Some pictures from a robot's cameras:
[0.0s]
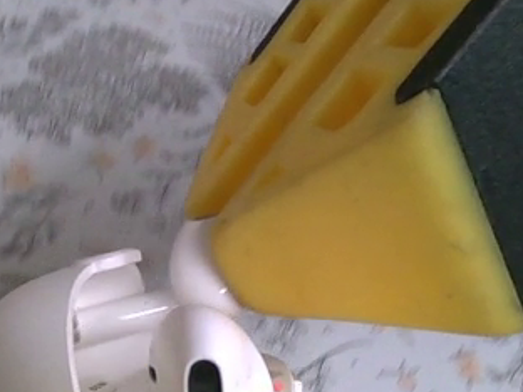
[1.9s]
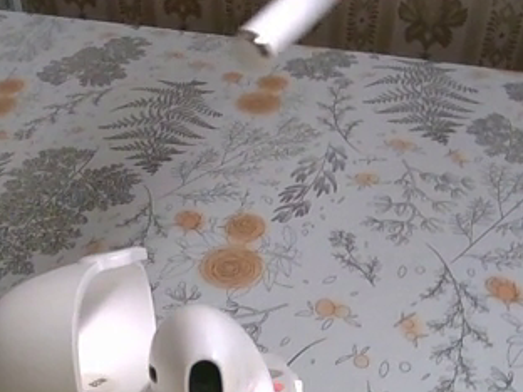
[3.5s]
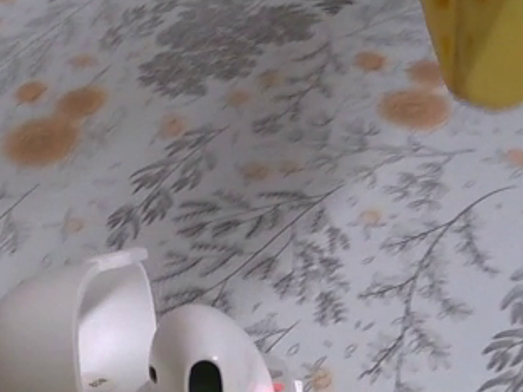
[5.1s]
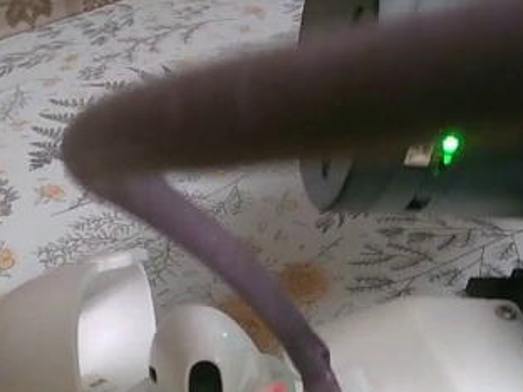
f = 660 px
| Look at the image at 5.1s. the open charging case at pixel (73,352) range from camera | 0.063 metres. |
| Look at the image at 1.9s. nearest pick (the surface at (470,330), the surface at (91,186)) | The surface at (470,330). |
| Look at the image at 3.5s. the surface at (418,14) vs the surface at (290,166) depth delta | 0.119 metres. |
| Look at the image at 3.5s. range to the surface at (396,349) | 0.273 metres. |
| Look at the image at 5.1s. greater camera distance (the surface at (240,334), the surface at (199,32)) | The surface at (199,32). |
